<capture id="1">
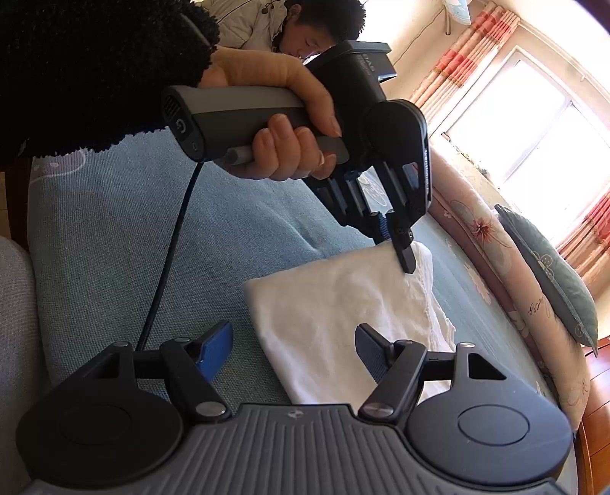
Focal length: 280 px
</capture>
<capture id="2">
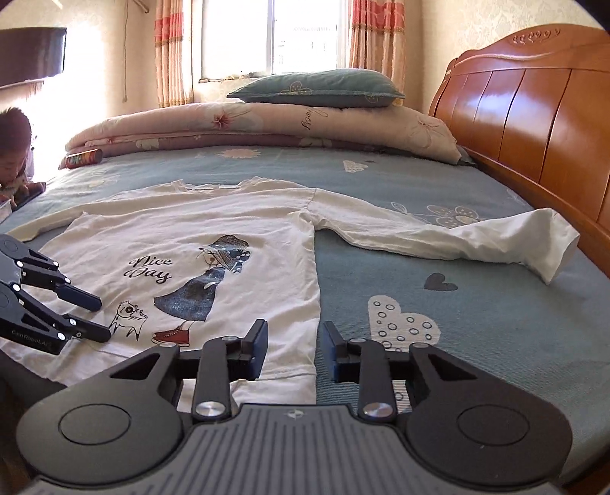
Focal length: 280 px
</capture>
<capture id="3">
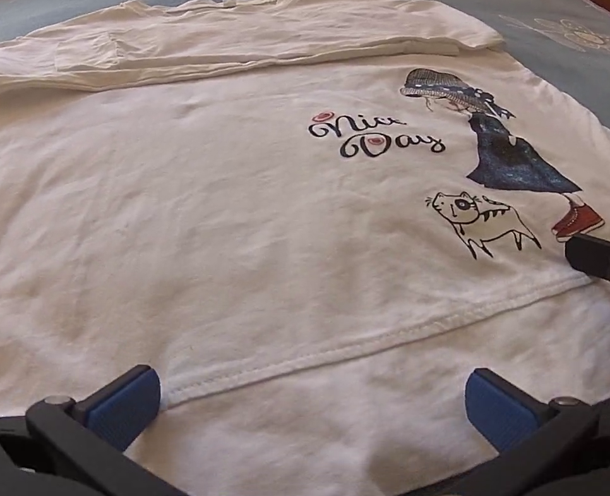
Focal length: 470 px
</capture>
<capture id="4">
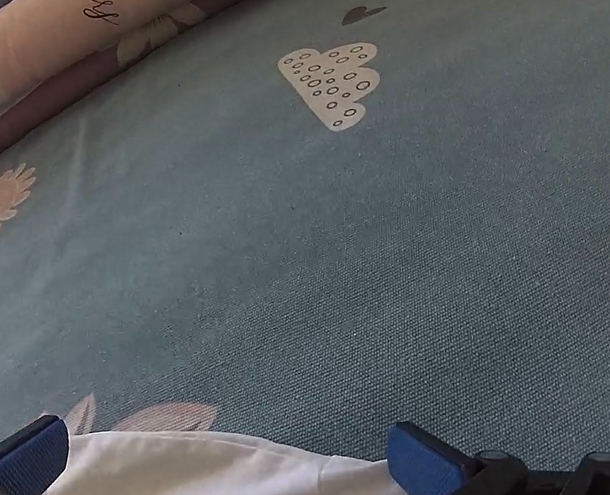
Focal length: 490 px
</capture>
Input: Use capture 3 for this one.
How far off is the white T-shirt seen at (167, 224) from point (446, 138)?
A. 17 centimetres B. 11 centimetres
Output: A. 17 centimetres
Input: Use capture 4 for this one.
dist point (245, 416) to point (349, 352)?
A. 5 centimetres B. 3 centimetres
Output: A. 5 centimetres
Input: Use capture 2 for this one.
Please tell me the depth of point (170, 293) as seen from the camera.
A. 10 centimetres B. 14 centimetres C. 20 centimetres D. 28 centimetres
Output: D. 28 centimetres
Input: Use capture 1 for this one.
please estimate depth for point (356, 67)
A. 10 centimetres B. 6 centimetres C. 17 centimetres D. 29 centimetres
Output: C. 17 centimetres
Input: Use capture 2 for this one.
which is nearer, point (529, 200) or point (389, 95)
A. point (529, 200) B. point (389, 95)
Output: A. point (529, 200)
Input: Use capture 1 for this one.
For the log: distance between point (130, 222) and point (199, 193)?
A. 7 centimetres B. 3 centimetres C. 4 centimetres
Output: A. 7 centimetres
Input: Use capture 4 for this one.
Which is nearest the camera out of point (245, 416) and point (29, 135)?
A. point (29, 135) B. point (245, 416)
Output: B. point (245, 416)
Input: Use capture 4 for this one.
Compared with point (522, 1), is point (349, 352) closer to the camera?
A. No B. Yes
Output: B. Yes
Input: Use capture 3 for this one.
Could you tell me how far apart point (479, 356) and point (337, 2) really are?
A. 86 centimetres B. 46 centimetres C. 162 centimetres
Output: B. 46 centimetres
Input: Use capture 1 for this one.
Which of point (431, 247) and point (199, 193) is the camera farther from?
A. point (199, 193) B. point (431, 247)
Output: B. point (431, 247)
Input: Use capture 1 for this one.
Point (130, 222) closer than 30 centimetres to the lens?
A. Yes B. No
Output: A. Yes
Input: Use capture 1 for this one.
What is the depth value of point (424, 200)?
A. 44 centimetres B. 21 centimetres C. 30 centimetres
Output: B. 21 centimetres
